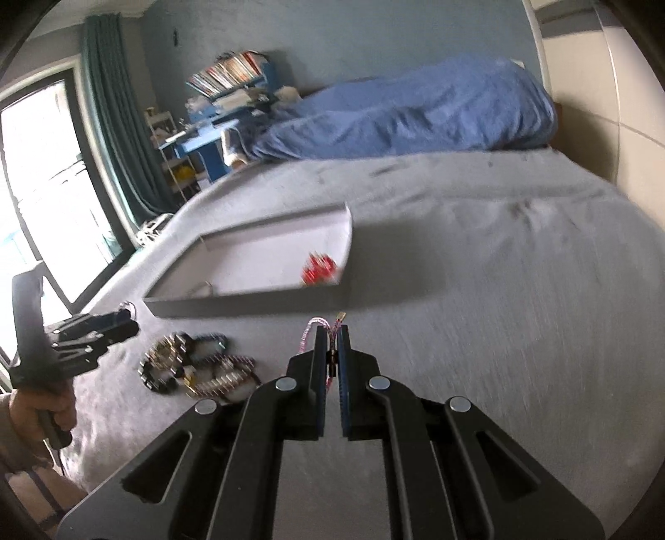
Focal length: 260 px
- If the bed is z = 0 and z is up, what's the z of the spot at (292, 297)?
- About 25 mm
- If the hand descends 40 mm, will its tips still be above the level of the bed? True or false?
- True
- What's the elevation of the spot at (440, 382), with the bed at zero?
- About 0 mm
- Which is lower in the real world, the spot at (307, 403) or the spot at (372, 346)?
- The spot at (372, 346)
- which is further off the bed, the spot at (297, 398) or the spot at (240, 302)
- The spot at (297, 398)
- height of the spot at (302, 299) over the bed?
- About 21 mm
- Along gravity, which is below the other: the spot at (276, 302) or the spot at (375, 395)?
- The spot at (276, 302)
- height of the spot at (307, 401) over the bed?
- About 102 mm
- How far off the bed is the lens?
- About 176 mm
